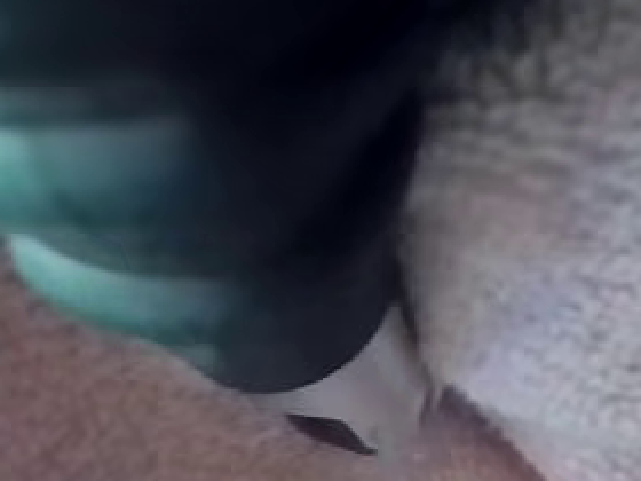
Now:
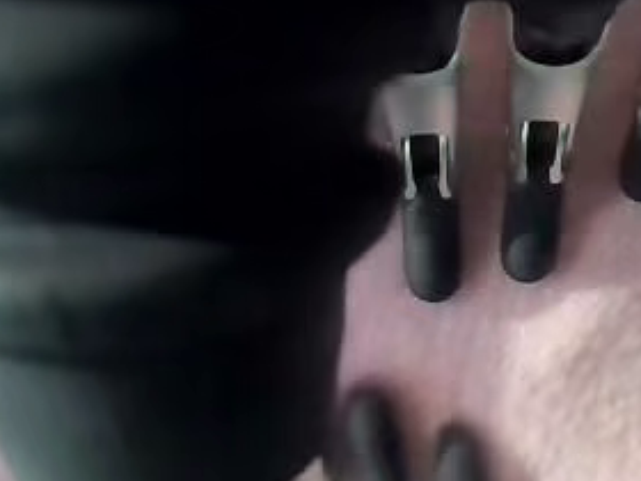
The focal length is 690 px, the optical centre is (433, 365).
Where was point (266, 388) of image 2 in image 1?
on the gripper
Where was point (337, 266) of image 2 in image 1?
on the gripper
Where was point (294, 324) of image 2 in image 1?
on the gripper
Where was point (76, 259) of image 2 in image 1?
moved
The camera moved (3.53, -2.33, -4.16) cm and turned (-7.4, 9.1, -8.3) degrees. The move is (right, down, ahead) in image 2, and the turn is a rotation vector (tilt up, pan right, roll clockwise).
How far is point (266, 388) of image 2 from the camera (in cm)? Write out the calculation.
Same point in image 1: it moves with the camera, so can't triangulate
Depth by eye ≈ 6.1 cm
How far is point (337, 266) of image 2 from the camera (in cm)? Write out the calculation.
Same point in image 1: it moves with the camera, so can't triangulate
Depth by eye ≈ 6.3 cm
